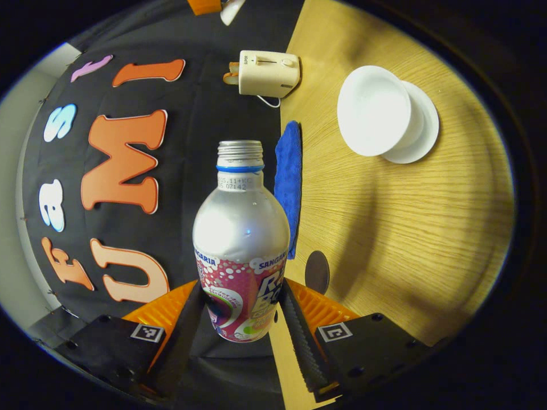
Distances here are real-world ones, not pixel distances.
What distance separates pixel [218, 312] from pixel [120, 288]?
Answer: 617 mm
closest to cam between pixel [263, 264] and pixel [183, 277]?
Answer: pixel [263, 264]
Distance of pixel [218, 312] from the lens?
Answer: 106 mm
